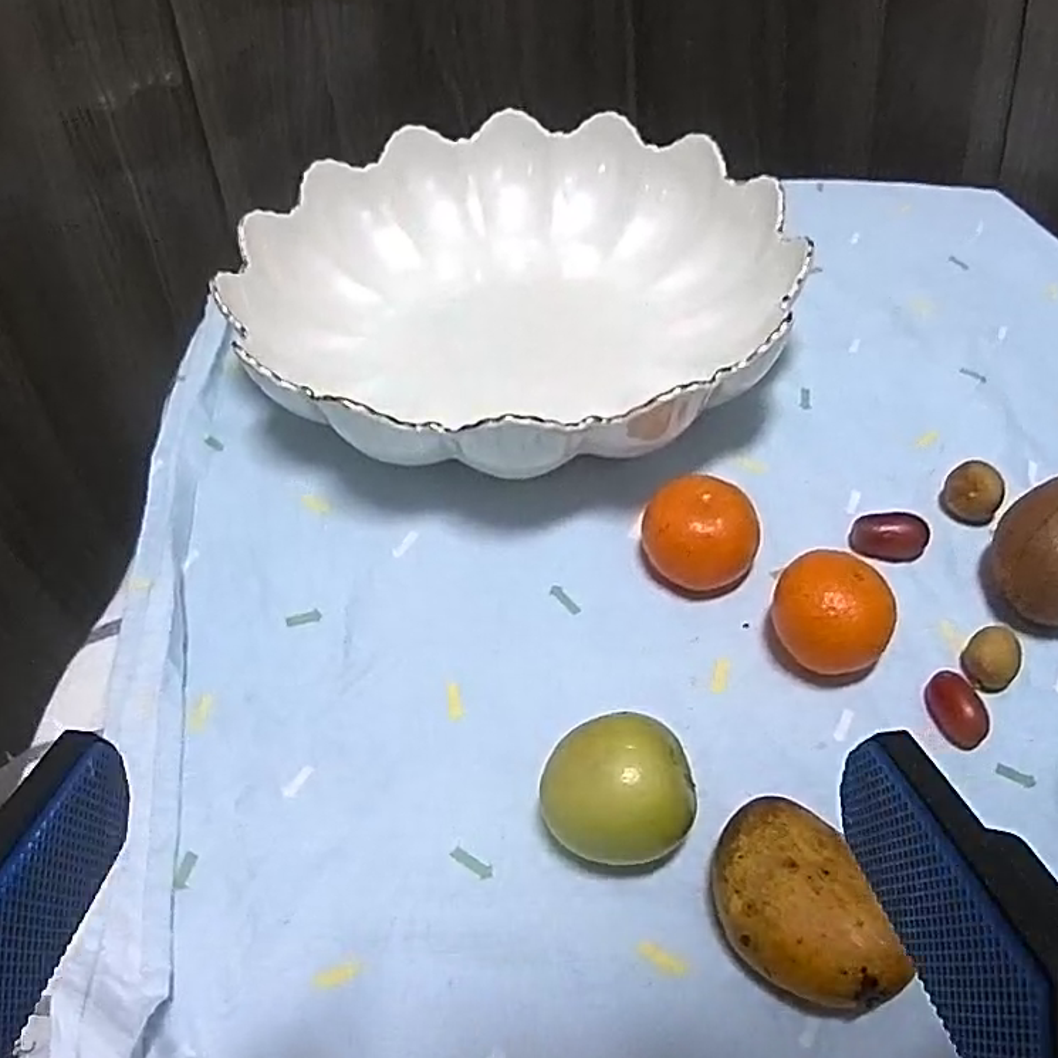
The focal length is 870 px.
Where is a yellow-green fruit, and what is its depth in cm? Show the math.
Pixel: (617, 783)
Edges: (540, 788), (695, 788)
Span in the image = 695 - 540 = 155 px
Actual span ≈ 4.6 cm
Distance = focal length * actual span / span in the image = 870 * 4.6 / 155 = 25.8 cm
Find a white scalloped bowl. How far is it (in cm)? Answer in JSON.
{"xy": [521, 296], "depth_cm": 47.9}
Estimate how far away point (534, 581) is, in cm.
34.4
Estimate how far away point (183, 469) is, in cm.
39.4
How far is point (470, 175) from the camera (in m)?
0.502
